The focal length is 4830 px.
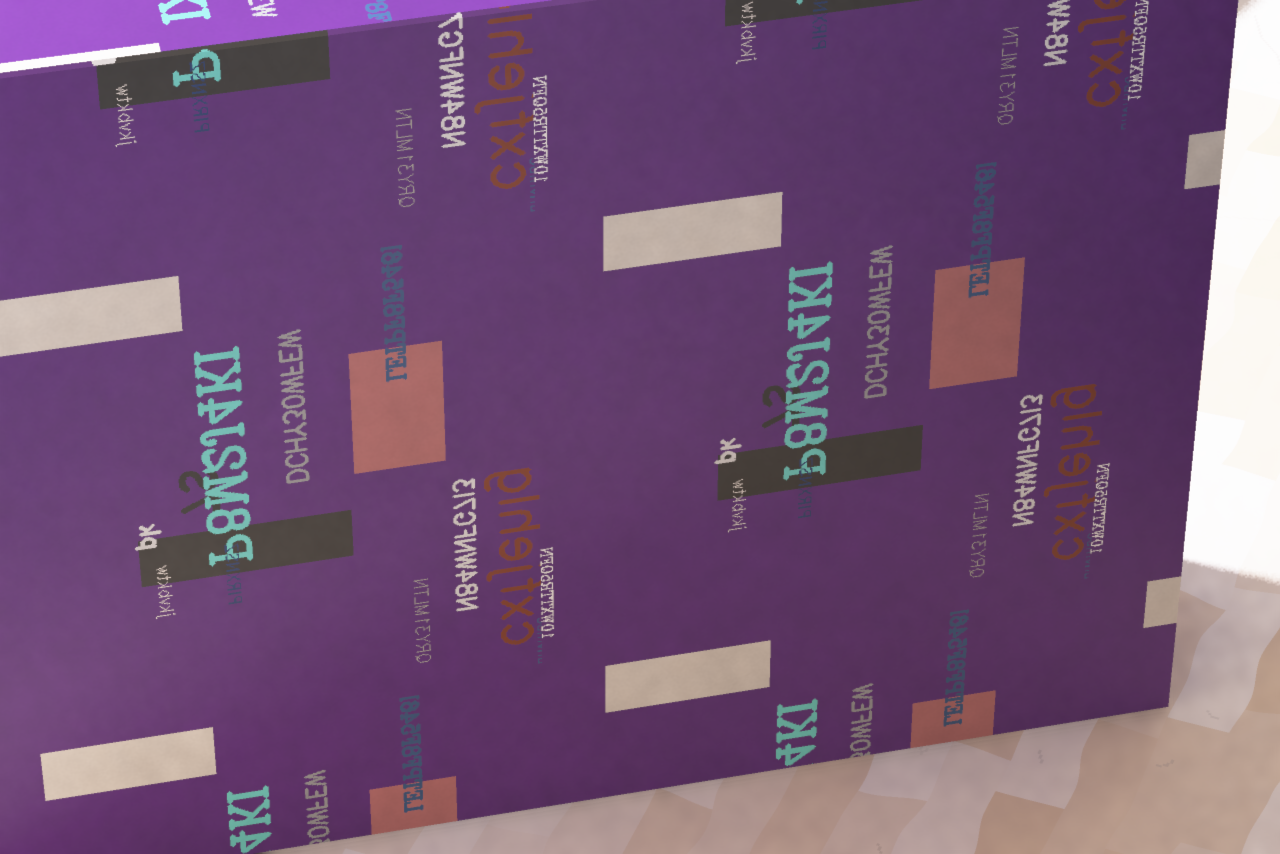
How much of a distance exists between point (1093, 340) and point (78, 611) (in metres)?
0.22

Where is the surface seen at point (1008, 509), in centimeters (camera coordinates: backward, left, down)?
(-103.2, -7.9, 1.8)

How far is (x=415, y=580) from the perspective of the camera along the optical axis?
100.7cm

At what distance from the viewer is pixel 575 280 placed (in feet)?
3.17

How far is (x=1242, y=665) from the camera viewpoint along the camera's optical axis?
109.4 centimetres

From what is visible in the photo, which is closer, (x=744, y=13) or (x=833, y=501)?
(x=744, y=13)

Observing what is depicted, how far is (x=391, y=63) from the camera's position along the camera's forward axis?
921 mm

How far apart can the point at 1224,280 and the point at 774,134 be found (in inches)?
10.87

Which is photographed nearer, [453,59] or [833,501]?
[453,59]

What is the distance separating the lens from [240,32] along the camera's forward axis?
35.93 inches

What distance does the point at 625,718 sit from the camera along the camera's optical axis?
1046 millimetres

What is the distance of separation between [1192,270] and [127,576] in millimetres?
229

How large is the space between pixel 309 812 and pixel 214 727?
1.38 inches

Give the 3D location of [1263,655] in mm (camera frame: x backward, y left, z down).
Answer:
(-1097, -142, 52)

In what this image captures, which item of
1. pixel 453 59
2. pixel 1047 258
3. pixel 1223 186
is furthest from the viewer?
pixel 1223 186

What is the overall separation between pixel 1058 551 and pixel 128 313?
220 millimetres

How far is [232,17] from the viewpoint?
3.007ft

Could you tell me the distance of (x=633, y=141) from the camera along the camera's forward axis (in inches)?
37.25

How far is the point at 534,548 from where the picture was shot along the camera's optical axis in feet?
3.31

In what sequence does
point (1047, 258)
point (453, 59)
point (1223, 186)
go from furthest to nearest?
1. point (1223, 186)
2. point (1047, 258)
3. point (453, 59)

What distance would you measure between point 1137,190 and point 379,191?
158mm

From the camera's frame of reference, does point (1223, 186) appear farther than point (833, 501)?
Yes

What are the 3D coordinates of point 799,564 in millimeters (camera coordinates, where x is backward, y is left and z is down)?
(-1029, -34, 29)
